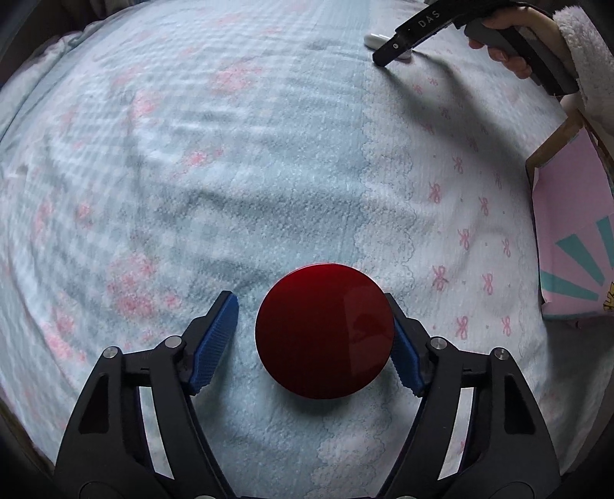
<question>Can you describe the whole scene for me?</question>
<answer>A black gripper with blue pads is positioned around a round, dark red object on a pale blue and white cloth with pink patterns. Part of a pink box with teal stripes stands at the right edge. At the top right, a hand in a fluffy white sleeve is by a black device, with a small white object near its tip.</answer>
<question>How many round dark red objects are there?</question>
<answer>There is one round dark red object.</answer>
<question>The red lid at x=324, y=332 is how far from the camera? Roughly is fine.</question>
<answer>Looks like 0.08 metres.</answer>
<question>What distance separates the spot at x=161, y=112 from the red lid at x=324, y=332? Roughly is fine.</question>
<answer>The distance is about 0.22 metres.</answer>
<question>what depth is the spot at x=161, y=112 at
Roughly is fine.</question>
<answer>0.16 metres.</answer>
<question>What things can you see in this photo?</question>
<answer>I can see a round dark red object, a black gripper with blue pads, a patterned cloth, part of a pink box, and a hand by a black device marked DAS with a small white object near its tip.</answer>
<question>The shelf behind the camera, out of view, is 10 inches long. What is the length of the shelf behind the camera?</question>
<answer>The shelf behind the camera is 10 inches long.</answer>
